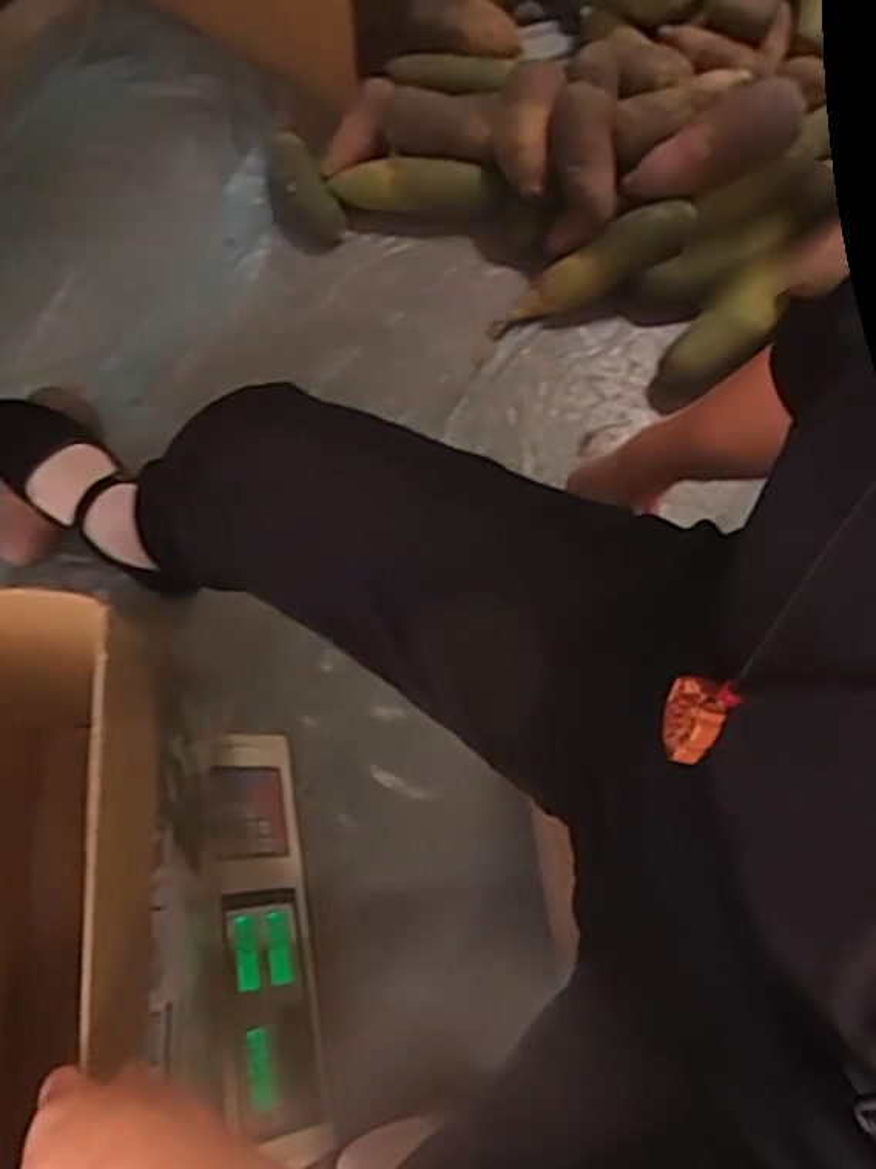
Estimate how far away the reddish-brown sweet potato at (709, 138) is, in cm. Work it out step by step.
Edge pixels: (634, 199), (793, 81)
True size ≈ 20.8 cm
Apparent size = √((793 - 634)² + (199 - 81)²) = 198 px
Focal length ≈ 910 px
Depth = focal length × true size / apparent size = 910 × 20.8 / 198 = 95.6 cm
